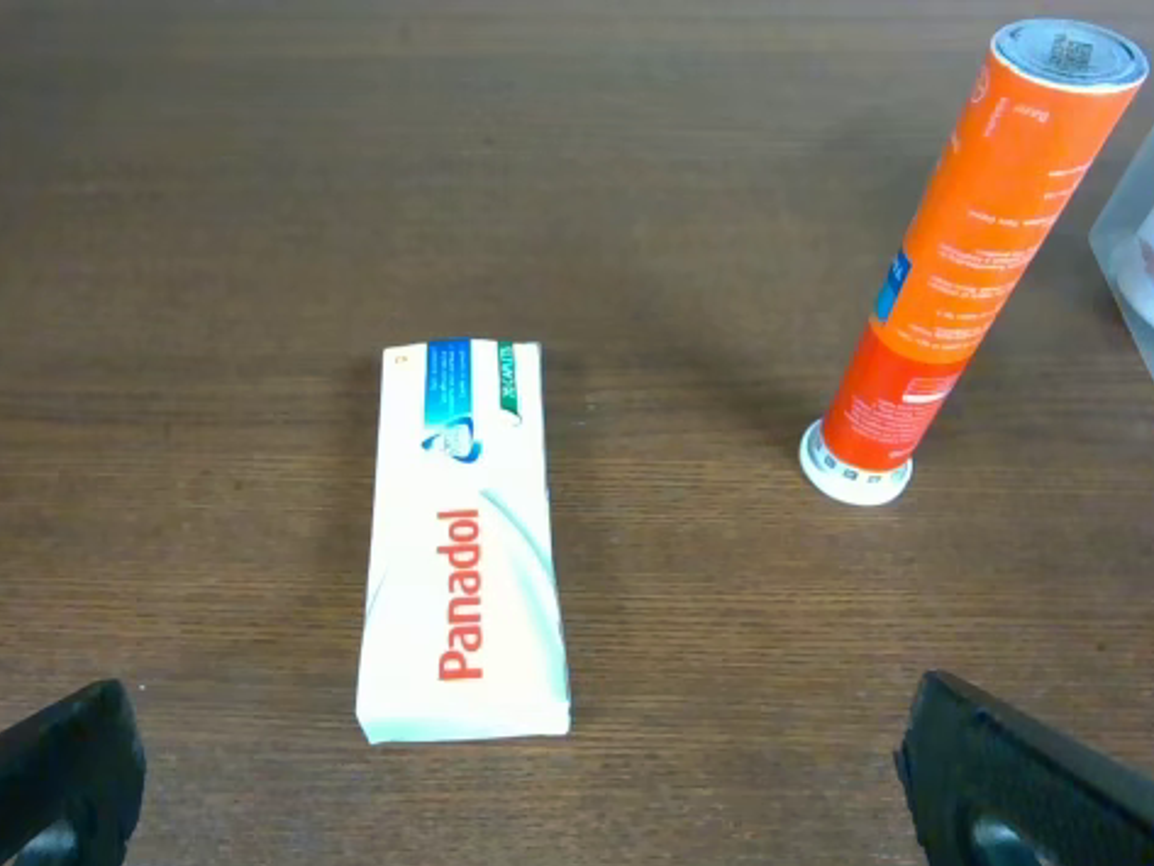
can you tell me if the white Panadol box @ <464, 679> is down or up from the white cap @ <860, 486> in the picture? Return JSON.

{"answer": "down"}

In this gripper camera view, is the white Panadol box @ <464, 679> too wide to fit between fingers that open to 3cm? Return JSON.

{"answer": true}

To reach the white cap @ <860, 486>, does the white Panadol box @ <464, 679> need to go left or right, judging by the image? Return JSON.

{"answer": "right"}

